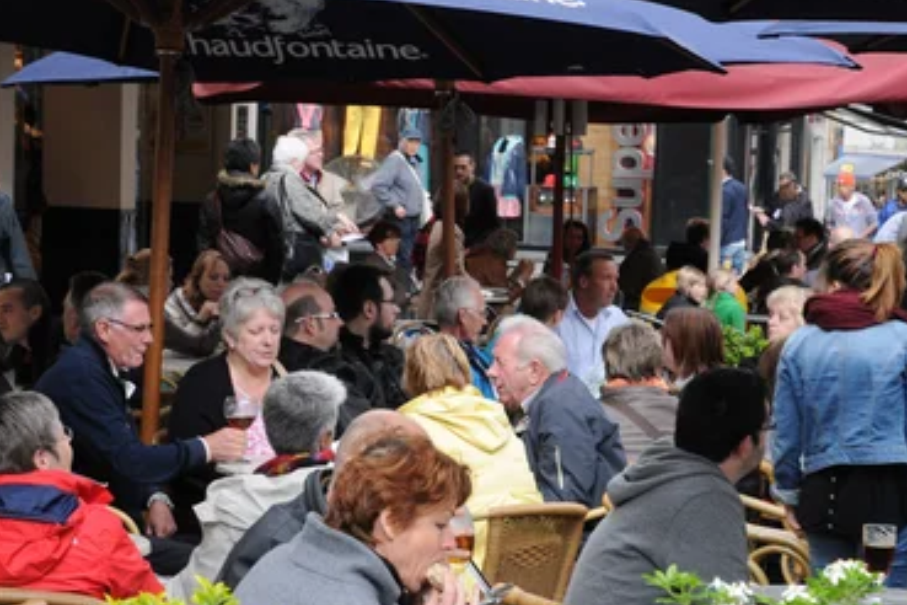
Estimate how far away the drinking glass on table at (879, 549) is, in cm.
671.9
